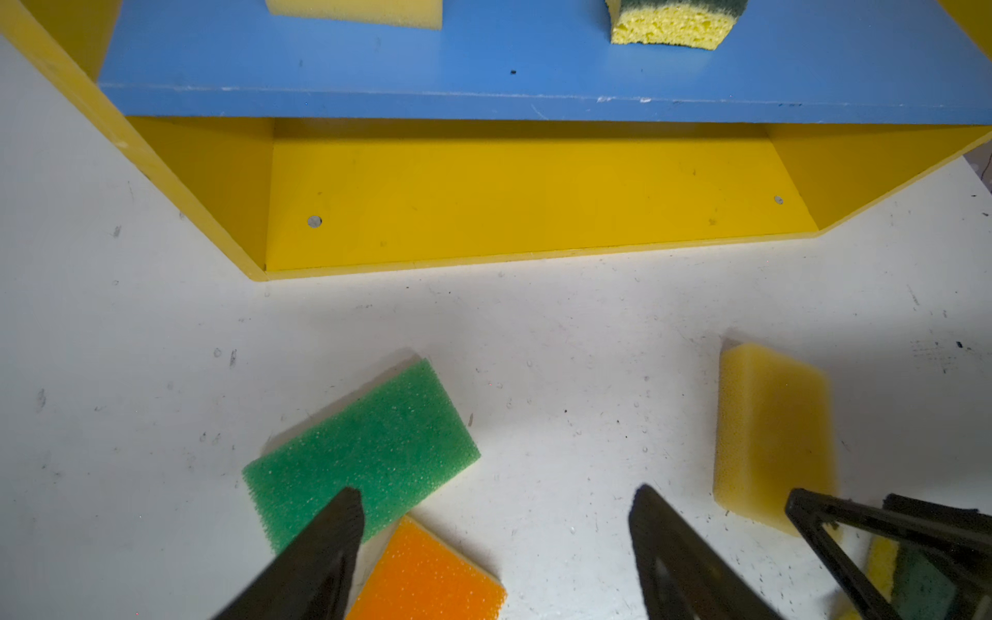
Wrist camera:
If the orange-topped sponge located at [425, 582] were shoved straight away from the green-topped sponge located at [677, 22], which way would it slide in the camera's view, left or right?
left
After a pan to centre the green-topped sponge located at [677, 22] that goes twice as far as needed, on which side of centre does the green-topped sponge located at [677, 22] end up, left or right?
left
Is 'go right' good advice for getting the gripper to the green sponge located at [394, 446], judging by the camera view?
no
